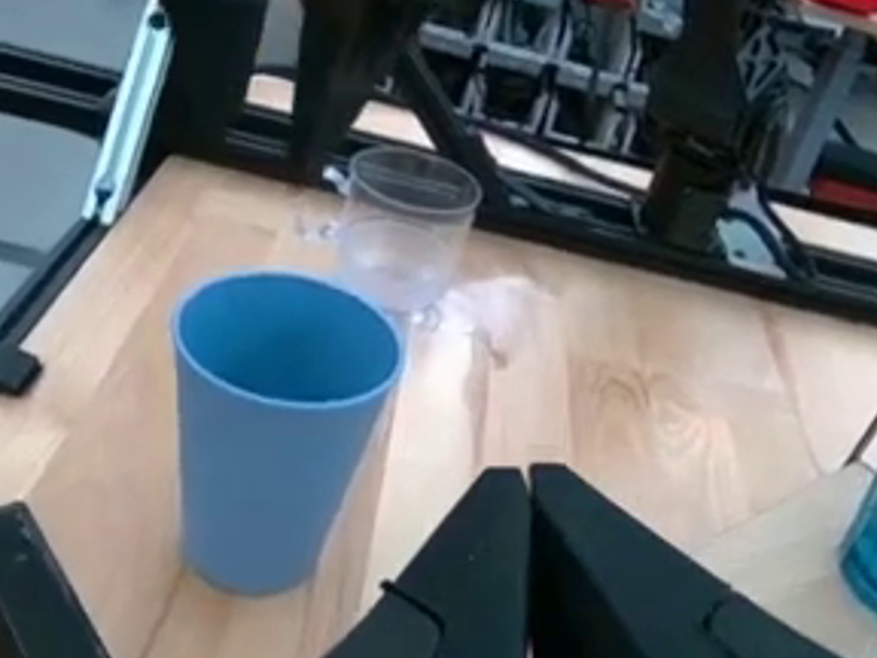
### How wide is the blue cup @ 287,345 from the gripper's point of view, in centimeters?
6.7

